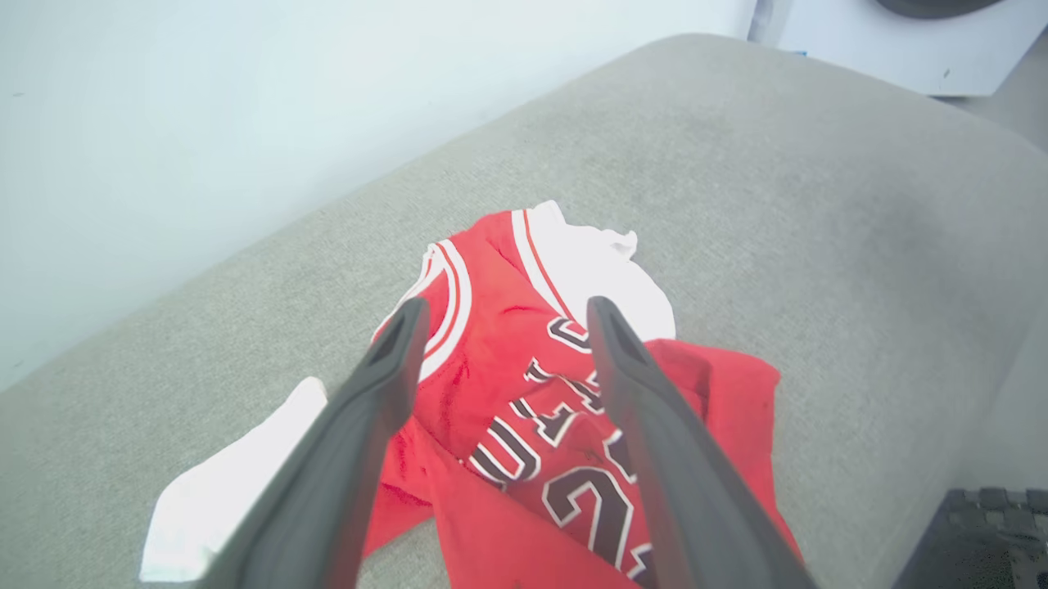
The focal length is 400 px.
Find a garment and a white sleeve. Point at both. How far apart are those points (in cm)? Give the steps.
Garment: at (508, 455), depth ~ 19.9 cm
White sleeve: at (576, 256), depth ~ 30.0 cm
Gap in the image plane ~ 11.6 cm
Depth gap = 30.0 - 19.9 = 10.1 cm
Distance = sqrt(gap in the image plane**2 + depth gap**2) = sqrt(11.6**2 + 10.1**2) = 15.4 cm
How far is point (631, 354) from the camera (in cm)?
8.4
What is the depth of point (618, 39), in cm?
78.0
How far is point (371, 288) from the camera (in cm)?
32.7
